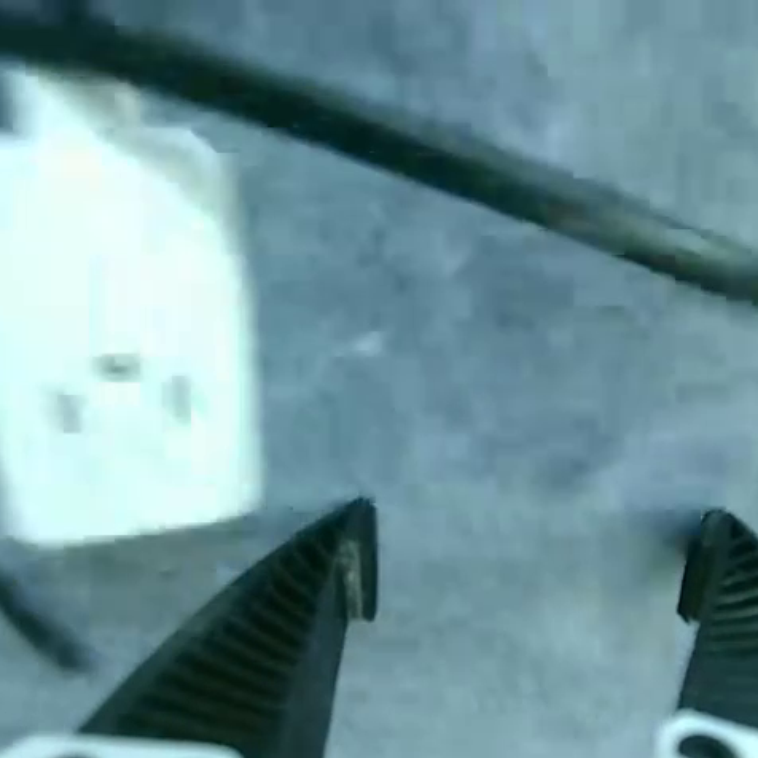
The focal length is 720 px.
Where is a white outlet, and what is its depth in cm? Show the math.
Pixel: (101, 327)
Opposite edges: (61, 78), (136, 535)
Apparent span = √((136 − 61)² + (535 − 78)²) = 463 px
Real span ≈ 6.8 cm
Distance = focal length × real span / apparent span = 720 × 6.8 / 463 = 10.6 cm
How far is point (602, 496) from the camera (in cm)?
11.9
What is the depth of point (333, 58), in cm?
9.9
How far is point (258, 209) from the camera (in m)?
0.104
